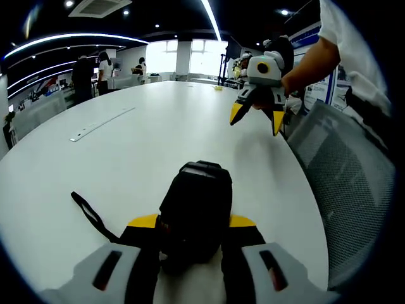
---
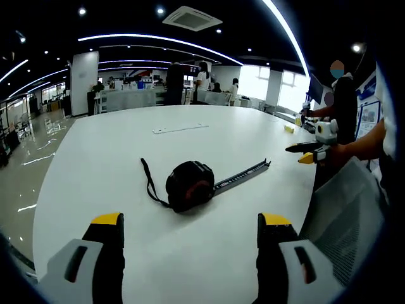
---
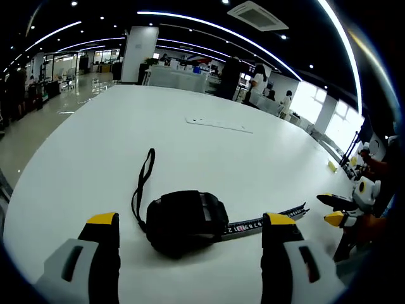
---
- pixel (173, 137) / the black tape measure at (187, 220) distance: 27.1 cm.
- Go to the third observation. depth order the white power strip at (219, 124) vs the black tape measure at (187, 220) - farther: The white power strip.
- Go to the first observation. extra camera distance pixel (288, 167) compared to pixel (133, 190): 8.1 cm.
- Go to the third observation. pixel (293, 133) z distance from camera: 88.7 cm.
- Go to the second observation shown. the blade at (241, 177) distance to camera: 33.0 cm.
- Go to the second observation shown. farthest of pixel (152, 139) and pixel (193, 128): Pixel (193, 128).
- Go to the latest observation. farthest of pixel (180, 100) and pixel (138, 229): Pixel (180, 100).
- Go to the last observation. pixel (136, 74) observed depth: 387.0 cm.
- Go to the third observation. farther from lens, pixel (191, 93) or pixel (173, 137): Pixel (191, 93).
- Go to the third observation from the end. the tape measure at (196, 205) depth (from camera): 7.3 cm.
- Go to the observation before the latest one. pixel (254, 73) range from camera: 522.7 cm.
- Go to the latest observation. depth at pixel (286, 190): 28.5 cm.
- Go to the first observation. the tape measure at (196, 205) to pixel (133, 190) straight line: 12.9 cm.
